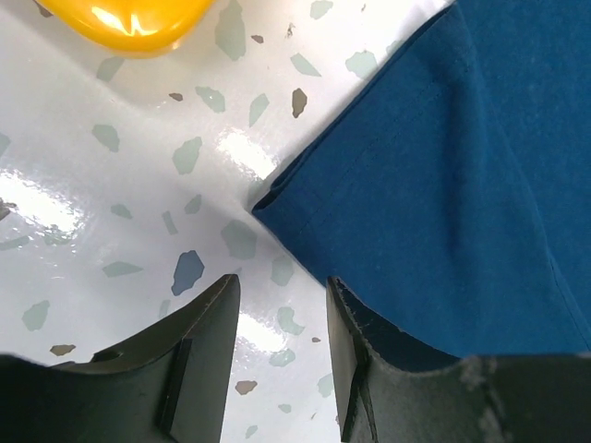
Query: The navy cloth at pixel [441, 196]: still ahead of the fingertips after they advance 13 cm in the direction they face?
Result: no
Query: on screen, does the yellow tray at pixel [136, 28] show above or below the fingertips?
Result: above
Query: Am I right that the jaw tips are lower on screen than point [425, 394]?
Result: no
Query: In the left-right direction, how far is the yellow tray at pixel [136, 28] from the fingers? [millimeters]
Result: left: 31 mm
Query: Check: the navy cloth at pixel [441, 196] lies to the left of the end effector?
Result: no
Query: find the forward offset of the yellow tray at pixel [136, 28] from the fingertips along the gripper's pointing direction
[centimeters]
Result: 1.0 cm
